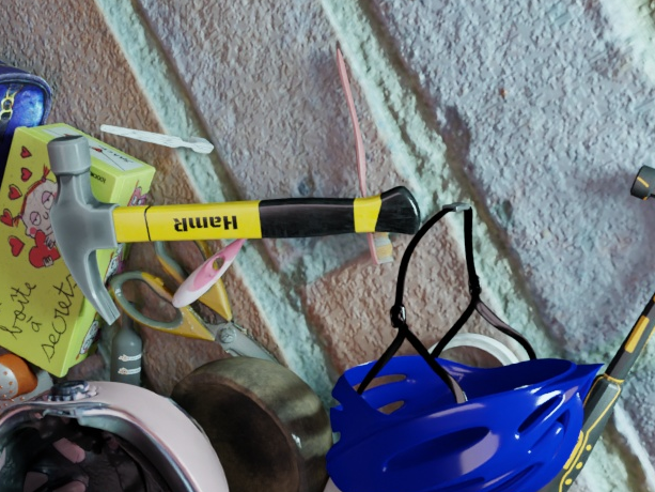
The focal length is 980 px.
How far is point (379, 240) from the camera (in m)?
0.820
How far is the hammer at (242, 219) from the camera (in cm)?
84.3
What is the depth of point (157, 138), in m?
0.821
